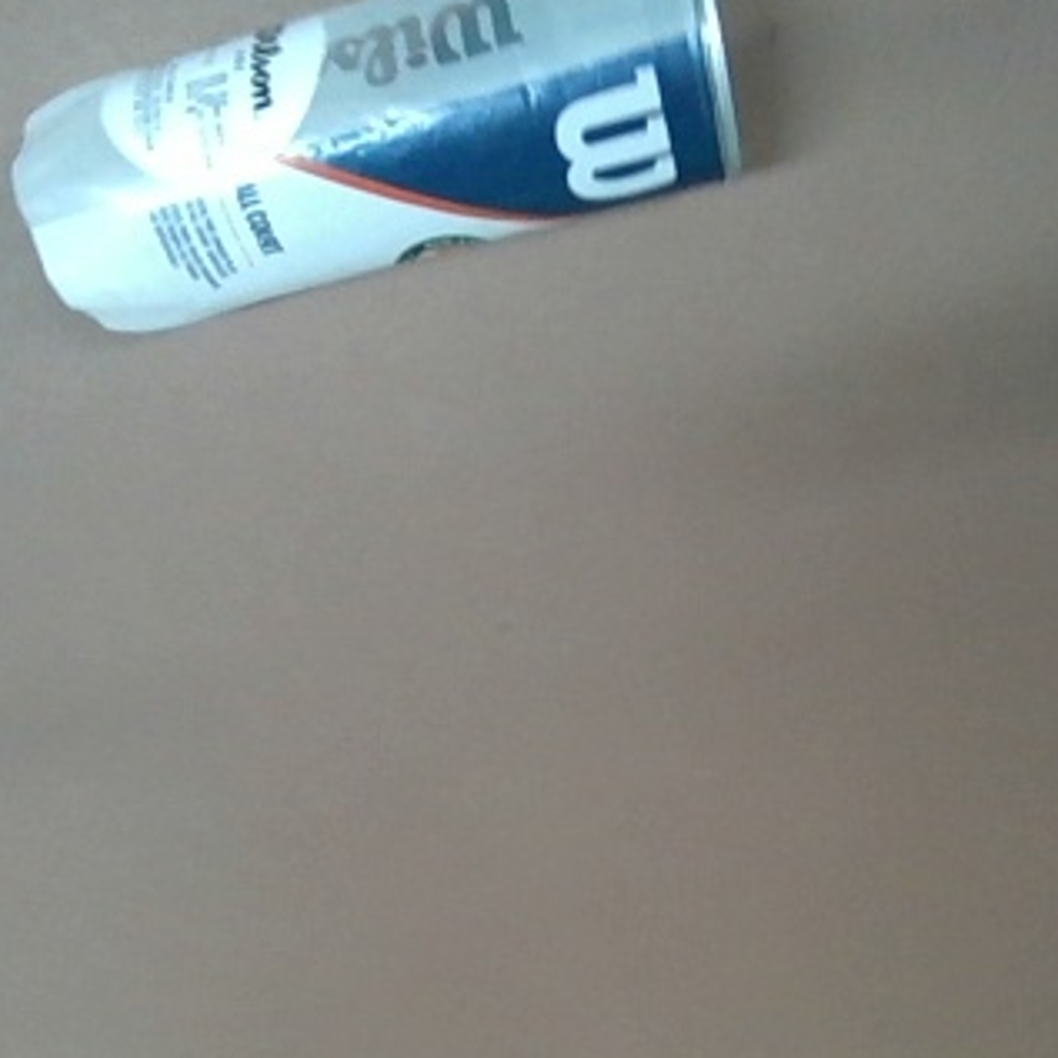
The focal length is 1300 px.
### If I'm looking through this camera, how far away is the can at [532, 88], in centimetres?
I'd estimate 35.2 centimetres.

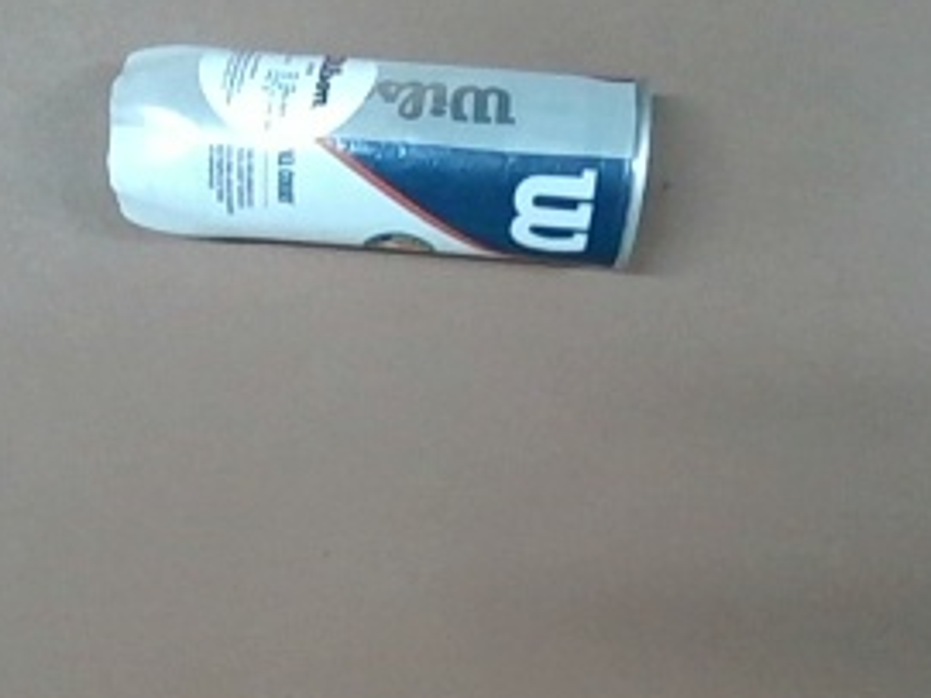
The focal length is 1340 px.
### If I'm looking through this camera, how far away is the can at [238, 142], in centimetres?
I'd estimate 52.0 centimetres.

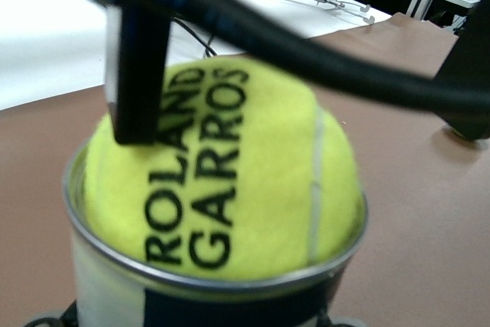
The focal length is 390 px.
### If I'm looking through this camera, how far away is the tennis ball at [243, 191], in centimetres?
I'd estimate 7.0 centimetres.

